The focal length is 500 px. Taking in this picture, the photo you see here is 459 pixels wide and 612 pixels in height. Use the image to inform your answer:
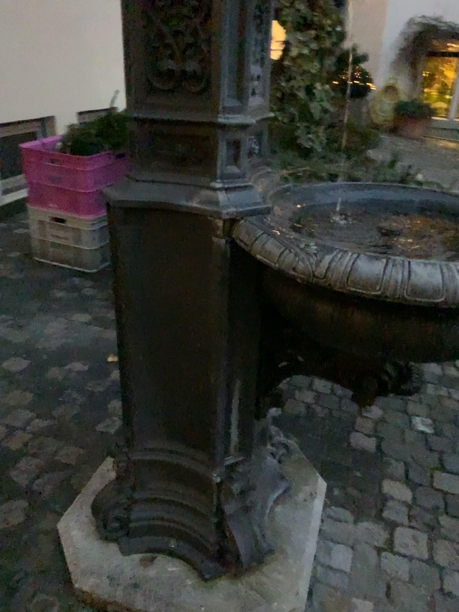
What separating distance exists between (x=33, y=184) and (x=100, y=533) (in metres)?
2.29

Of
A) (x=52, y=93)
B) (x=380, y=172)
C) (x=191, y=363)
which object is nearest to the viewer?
(x=191, y=363)

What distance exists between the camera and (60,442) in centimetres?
181

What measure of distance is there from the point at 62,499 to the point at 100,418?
422 mm

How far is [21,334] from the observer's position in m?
2.43

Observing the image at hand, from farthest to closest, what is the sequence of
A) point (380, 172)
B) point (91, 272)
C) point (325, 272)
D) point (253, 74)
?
point (91, 272), point (380, 172), point (253, 74), point (325, 272)

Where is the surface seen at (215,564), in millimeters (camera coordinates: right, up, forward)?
(-35, -684, 1303)

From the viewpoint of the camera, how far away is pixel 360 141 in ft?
8.95

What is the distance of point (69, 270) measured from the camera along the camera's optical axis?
310 cm

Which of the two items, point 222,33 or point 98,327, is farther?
point 98,327

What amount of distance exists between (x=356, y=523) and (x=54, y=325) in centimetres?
170

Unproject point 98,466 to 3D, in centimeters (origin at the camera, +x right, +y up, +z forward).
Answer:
(-42, -53, 161)

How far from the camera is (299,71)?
8.43ft

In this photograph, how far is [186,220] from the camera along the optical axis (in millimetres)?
1013

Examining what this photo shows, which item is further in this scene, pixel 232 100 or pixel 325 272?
pixel 232 100

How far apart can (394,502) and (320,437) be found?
1.18ft

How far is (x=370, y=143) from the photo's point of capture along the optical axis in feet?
8.98

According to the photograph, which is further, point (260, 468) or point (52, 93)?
point (52, 93)

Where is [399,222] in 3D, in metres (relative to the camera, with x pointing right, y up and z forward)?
(0.38, 0.17, 1.12)

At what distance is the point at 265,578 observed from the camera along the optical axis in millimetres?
1285

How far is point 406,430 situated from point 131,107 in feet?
5.43

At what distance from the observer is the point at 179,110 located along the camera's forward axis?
3.14 feet

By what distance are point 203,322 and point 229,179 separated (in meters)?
0.31
